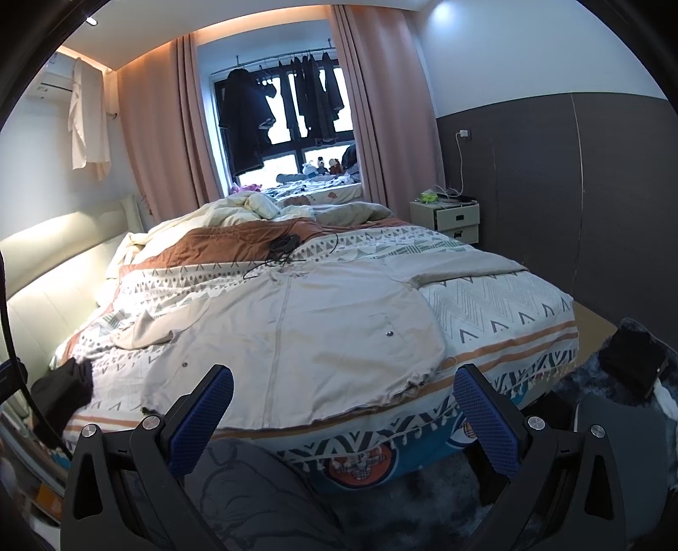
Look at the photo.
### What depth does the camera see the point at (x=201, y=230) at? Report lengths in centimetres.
Roughly 108.0 centimetres

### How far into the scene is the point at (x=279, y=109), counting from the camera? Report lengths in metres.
Roughly 2.202 metres

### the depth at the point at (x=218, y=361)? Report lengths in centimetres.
Roughly 51.5 centimetres

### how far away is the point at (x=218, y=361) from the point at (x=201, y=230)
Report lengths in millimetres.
Roughly 819 millimetres

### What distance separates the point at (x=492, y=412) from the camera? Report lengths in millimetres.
Roughly 73 millimetres

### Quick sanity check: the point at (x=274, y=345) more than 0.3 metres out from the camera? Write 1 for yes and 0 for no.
1

